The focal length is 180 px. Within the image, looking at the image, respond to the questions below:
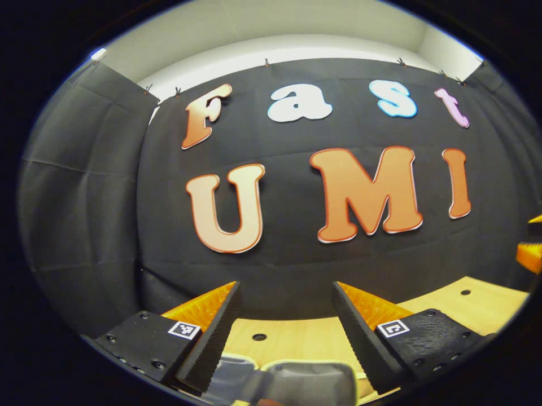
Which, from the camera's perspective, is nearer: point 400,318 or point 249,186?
point 400,318

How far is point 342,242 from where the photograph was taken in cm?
52.4

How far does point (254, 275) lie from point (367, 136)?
2.205 feet

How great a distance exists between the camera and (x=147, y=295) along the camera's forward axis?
0.593m

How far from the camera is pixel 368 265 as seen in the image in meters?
0.508

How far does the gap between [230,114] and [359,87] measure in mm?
552

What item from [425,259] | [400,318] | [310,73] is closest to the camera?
[400,318]

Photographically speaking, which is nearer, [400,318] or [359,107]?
[400,318]

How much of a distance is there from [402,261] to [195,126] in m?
1.056

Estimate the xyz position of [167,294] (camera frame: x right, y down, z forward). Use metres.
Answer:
(-0.497, 0.478, 0.648)

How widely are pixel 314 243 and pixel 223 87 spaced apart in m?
0.913

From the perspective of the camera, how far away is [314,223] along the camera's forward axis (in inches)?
21.27

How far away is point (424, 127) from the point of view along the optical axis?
45.6 centimetres

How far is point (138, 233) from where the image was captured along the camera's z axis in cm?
68.0

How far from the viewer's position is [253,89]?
656 millimetres

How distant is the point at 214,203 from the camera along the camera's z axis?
614mm

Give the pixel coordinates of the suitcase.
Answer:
(285, 384)

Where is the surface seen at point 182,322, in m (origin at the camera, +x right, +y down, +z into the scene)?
(-0.050, 0.072, 0.068)
